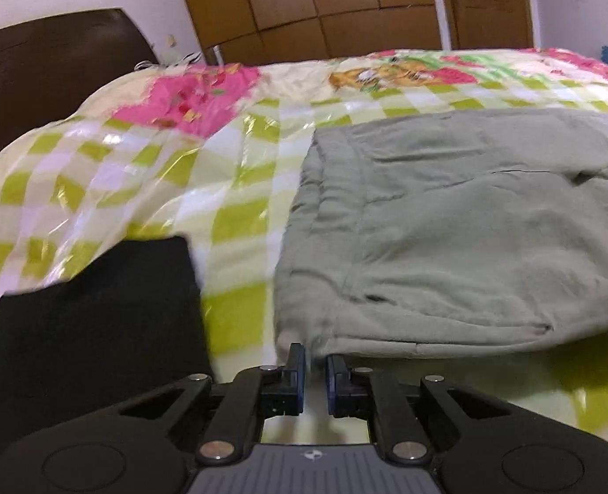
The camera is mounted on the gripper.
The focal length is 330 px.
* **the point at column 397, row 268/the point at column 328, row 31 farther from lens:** The point at column 328, row 31
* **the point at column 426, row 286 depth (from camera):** 18.8 centimeters
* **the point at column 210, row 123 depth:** 63.4 centimeters
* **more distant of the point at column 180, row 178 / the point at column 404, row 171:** The point at column 180, row 178
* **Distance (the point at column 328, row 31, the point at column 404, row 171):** 223.2 centimeters
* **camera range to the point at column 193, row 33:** 192.2 centimeters
